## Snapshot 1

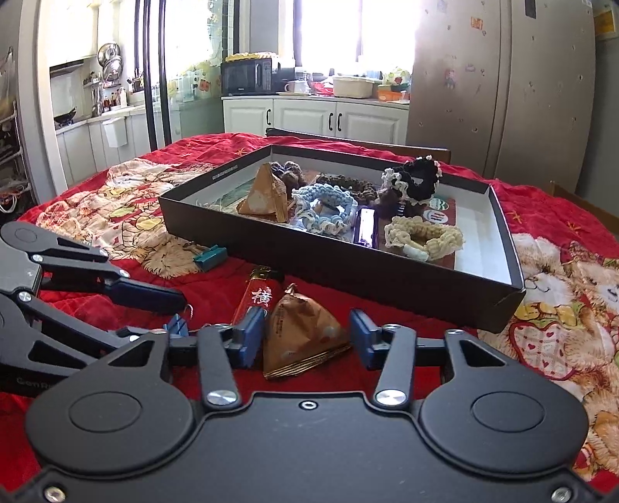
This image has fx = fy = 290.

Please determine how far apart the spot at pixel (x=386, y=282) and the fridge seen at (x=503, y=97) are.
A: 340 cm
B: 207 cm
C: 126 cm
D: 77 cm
C
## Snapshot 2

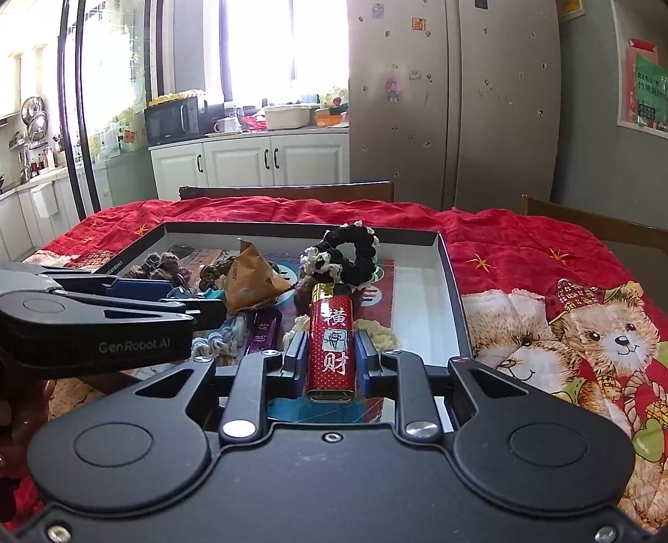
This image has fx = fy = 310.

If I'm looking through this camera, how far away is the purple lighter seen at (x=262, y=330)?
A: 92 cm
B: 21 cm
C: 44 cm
B
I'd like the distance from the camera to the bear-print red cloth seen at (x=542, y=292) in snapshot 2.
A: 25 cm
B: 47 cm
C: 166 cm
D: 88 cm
A
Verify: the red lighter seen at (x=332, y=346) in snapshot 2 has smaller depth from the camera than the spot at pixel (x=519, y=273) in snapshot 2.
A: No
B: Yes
B
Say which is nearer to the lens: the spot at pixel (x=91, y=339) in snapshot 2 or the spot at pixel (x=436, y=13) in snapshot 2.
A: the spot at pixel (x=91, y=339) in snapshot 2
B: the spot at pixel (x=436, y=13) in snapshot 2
A
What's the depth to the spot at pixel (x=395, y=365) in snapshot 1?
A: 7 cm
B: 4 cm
A
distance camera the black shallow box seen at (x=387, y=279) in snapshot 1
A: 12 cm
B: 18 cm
B
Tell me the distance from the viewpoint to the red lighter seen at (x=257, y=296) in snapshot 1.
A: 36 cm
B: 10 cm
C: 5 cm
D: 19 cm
D
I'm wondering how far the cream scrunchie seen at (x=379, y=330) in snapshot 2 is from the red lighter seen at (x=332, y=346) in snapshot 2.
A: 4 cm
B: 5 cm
B
